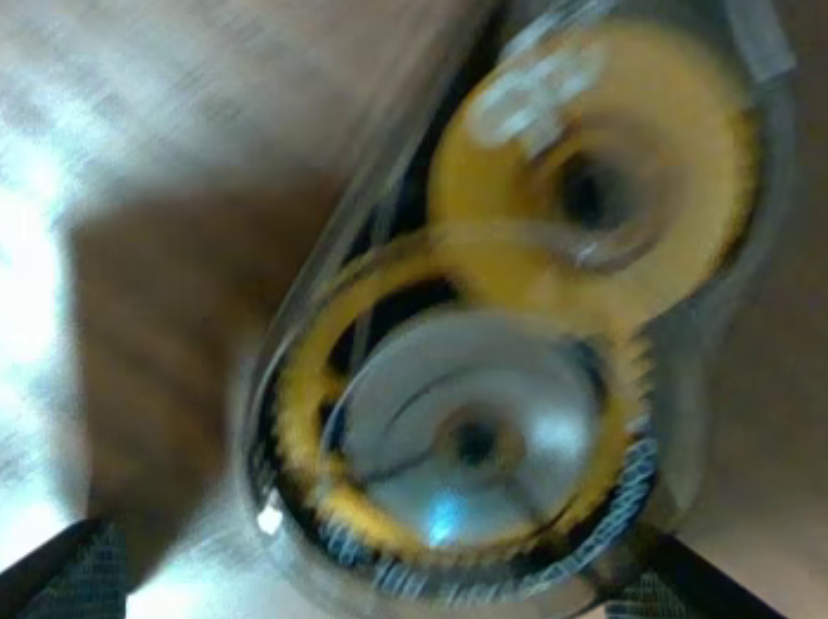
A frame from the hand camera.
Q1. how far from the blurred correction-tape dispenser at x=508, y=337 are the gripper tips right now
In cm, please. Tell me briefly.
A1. The fingertips are 3.7 cm from the blurred correction-tape dispenser at x=508, y=337.

